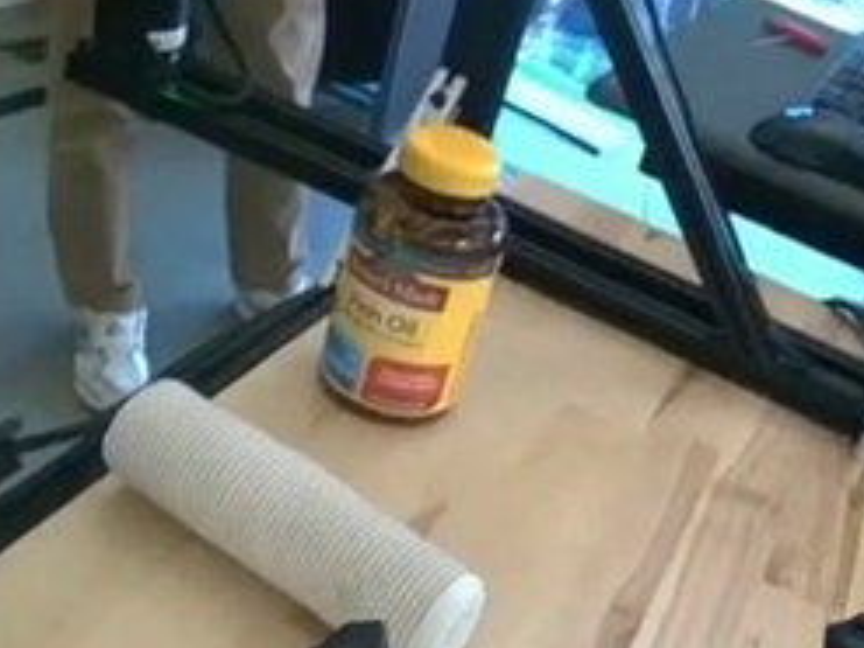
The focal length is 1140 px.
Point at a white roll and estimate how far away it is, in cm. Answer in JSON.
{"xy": [239, 488], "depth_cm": 43.7}
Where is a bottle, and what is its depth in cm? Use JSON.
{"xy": [428, 246], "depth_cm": 51.6}
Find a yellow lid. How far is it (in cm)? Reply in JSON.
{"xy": [449, 159], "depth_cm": 50.9}
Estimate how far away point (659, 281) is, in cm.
74.6
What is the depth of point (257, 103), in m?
0.785
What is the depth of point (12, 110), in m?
2.565
